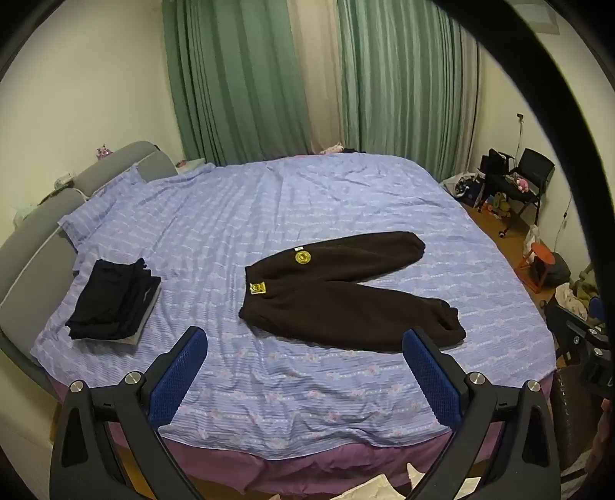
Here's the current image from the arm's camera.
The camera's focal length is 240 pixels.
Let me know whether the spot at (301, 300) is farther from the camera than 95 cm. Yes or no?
No.

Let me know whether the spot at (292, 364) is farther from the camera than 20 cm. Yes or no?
Yes.

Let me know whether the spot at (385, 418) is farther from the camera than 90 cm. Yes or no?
No.

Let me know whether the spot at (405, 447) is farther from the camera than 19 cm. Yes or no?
Yes.

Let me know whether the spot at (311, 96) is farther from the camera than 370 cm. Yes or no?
No.

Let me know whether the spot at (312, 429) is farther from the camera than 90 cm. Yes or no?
No.

